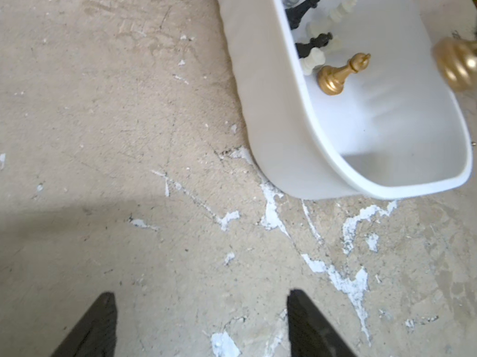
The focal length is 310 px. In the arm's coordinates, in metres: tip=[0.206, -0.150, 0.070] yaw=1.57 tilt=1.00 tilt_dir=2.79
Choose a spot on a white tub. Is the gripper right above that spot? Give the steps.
White tub: pixel (379, 142)
Spot straight below the gripper: (143, 303)
Error right in the picture ≈ 0.196 m
Error up in the picture ≈ 0.113 m
Picture right, in the arm's axes = (cos(yaw), sin(yaw)) = (cos(1.57), sin(1.57)) = (0.001, 1.000)
Picture up, in the arm's axes = (-sin(yaw), cos(yaw)) = (-1.000, 0.001)
Move = error right × picture right + error up × picture up = 0.196 × (0.001, 1.000) + 0.113 × (-1.000, 0.001) = (-0.113, 0.196) m
Target = tip + move = (0.206, -0.150) + (-0.113, 0.196) = (0.093, 0.046) m
Length of the move = √((-0.113)² + 0.196²) = 0.226 m
Lined up (within 0.02 m)? 0.226 ≥ 0.02, so no
